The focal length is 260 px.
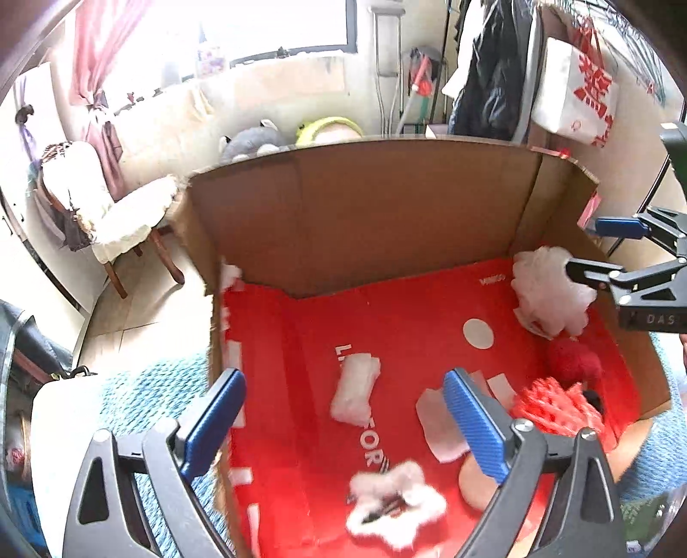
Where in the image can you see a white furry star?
(395,502)

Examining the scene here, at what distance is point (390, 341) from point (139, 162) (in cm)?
175.2

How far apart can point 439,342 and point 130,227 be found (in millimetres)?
1324

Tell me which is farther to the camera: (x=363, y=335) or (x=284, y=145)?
(x=284, y=145)

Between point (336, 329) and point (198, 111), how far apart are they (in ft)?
4.908

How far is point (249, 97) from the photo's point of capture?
1038 millimetres

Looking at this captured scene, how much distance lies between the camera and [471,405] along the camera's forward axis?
0.279 ft

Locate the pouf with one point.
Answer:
(545, 292)

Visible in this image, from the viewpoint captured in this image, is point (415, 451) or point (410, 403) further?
point (410, 403)

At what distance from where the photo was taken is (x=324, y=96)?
1.126 meters

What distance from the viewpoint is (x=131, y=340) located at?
105.3 centimetres

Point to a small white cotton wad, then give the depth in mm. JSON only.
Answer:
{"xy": [357, 393], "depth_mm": 200}

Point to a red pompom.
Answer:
[576,361]

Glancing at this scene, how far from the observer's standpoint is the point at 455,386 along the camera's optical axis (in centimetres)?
10.1

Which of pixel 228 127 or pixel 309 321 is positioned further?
pixel 228 127

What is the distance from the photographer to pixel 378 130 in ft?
4.311

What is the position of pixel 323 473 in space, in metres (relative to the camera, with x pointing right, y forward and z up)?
(-0.015, 0.169, -0.134)

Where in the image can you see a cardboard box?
(387, 206)

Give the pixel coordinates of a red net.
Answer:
(554, 408)

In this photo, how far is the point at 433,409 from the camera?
191mm

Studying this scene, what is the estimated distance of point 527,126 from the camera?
54.2cm

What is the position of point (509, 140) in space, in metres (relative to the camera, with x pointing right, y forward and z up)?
(0.525, 0.602, 0.500)

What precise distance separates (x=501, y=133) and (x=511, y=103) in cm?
11.6
